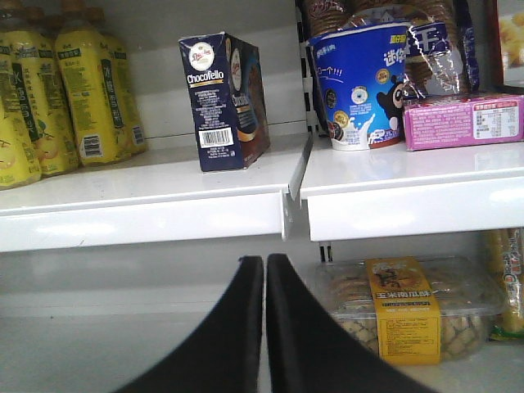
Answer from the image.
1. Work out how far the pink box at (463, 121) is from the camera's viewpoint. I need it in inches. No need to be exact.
13 inches.
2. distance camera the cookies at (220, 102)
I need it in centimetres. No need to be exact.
35 centimetres.
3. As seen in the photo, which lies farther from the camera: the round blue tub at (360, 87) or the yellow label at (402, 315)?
The yellow label.
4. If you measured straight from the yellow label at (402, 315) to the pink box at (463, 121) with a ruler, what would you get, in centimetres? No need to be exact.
26 centimetres.
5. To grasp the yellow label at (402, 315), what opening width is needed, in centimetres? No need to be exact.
7 centimetres.
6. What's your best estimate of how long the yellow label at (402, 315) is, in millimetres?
149 millimetres.
